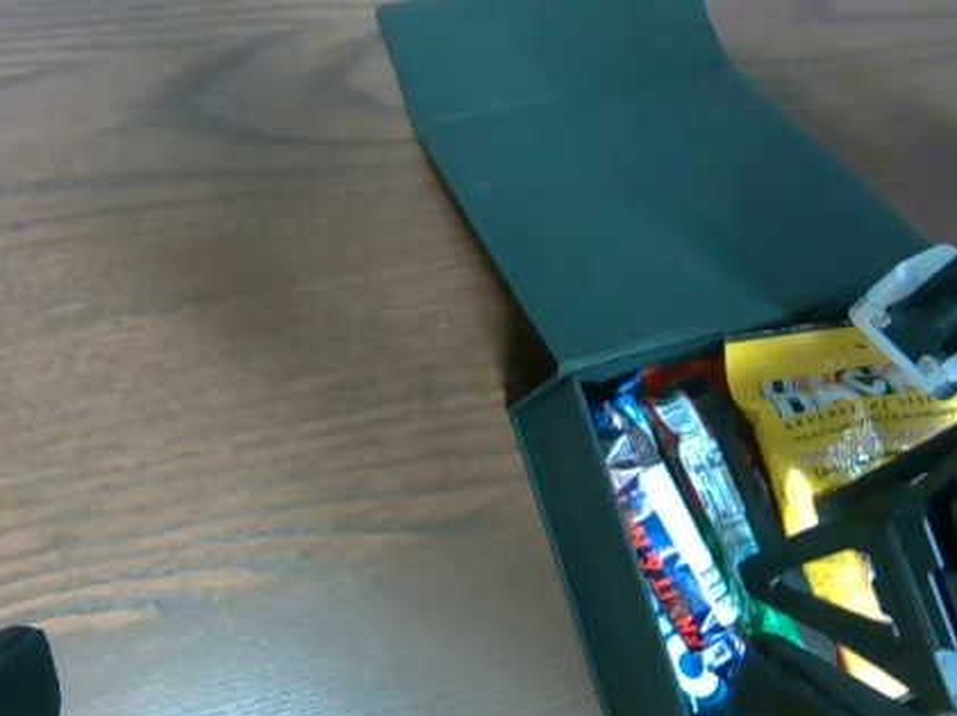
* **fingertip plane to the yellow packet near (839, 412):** 21.9 centimeters
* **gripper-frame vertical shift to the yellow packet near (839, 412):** 7.1 centimeters down
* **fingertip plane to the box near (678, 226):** 28.7 centimeters
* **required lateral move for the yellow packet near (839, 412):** Right
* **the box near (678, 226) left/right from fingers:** 14.0 centimeters right
